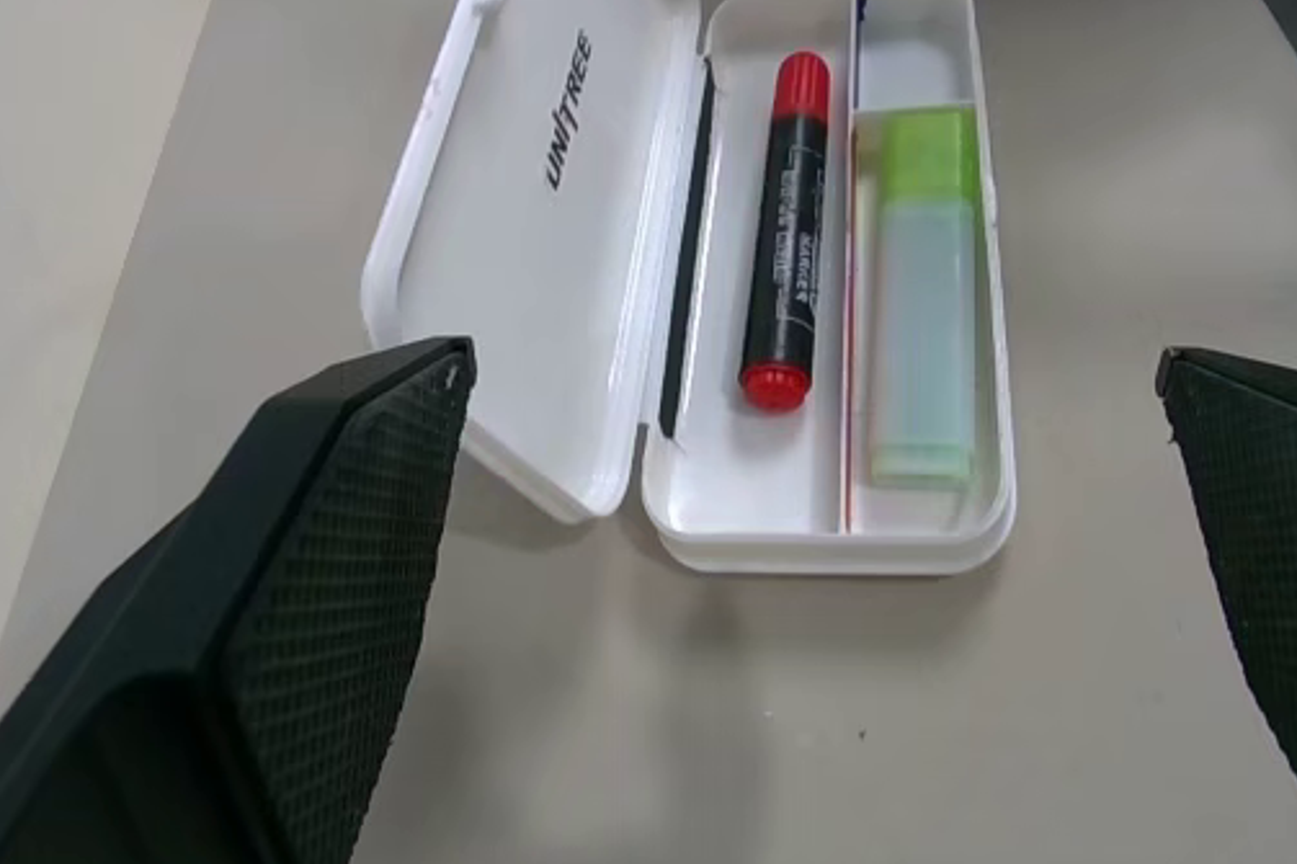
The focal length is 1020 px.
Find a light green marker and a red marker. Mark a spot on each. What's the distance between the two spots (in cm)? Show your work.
Light green marker: pixel (921, 295), depth ≈ 27.1 cm
Red marker: pixel (785, 230), depth ≈ 27.7 cm
Difference across the image ≈ 4.0 cm
Depth difference = 27.7 - 27.1 = 0.6 cm
Straight-line distance = √(difference across the image² + depth difference²) = √(4.0² + 0.6²) = 4.0 cm
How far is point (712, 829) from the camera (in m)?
0.217
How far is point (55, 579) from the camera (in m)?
0.299
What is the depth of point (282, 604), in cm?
6.3
